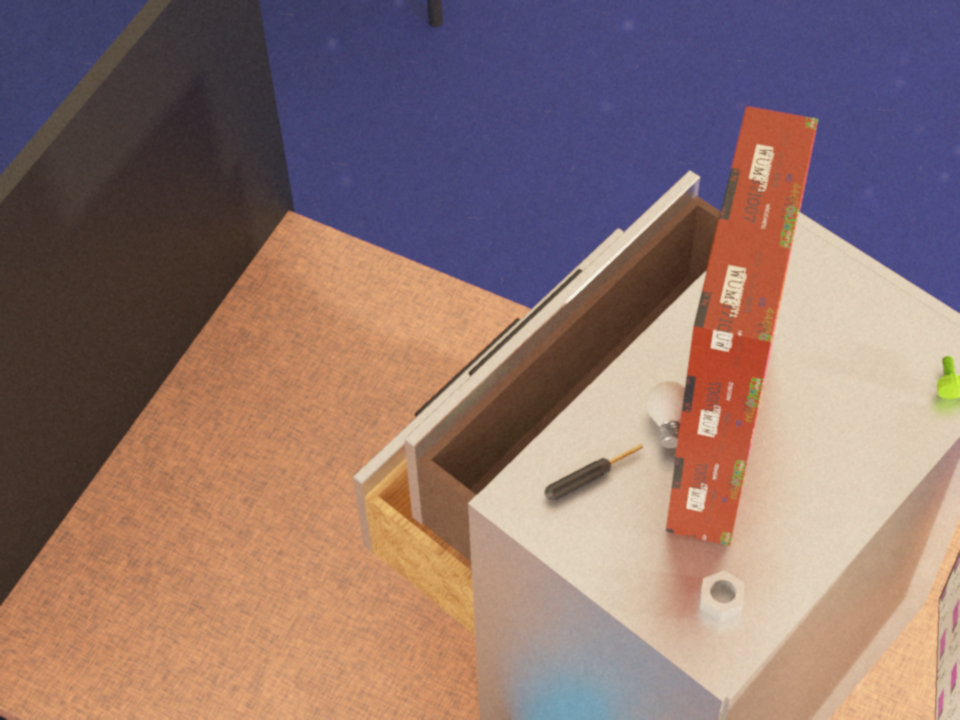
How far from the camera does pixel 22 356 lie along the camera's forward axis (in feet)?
5.861

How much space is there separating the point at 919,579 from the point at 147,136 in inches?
35.32

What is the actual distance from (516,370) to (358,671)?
470mm

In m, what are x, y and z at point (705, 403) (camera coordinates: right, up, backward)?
(0.160, -0.031, -1.284)

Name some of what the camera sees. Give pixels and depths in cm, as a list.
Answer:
- box (738, 322): 121.1 cm
- bulb (666, 410): 148.0 cm

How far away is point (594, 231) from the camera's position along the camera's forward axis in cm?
319.2

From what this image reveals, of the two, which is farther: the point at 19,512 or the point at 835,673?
the point at 19,512

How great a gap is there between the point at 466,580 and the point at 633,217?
1647 mm

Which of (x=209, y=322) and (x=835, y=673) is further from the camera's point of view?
(x=209, y=322)

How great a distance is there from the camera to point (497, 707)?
5.824 feet

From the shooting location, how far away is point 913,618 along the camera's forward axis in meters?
1.916

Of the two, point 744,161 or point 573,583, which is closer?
point 744,161

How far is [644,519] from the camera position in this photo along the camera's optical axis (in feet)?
4.785

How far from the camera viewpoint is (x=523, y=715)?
68.27 inches

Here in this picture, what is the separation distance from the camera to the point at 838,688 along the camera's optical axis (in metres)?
1.783

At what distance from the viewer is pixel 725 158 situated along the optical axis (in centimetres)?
327.9

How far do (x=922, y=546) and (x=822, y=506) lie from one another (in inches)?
10.35

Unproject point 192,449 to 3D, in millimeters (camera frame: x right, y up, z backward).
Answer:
(-327, -102, -2051)
